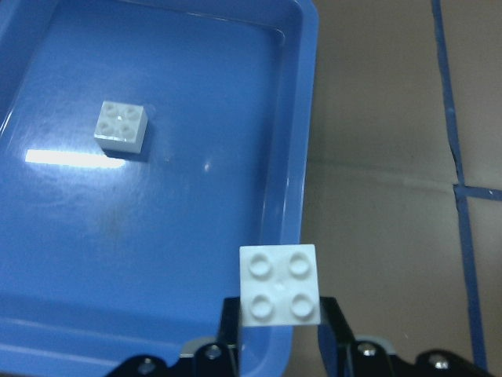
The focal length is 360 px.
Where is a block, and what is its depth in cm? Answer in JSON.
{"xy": [279, 287], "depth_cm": 14.6}
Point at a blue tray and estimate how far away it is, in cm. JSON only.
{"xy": [119, 243], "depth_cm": 26.7}
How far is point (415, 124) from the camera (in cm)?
32.9
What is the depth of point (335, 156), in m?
0.310
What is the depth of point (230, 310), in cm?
13.8
